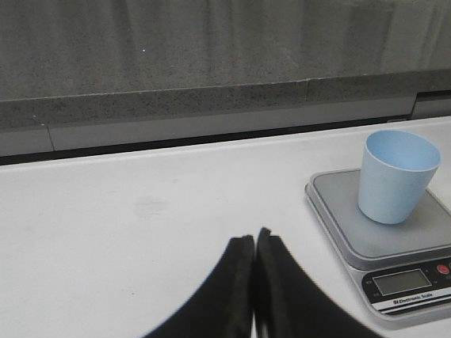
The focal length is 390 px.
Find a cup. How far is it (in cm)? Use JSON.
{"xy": [396, 176], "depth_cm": 37.3}
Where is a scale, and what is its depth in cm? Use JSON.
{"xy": [403, 234], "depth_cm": 41.4}
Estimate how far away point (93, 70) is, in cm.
55.6
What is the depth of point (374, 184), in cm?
39.7
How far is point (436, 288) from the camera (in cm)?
38.0
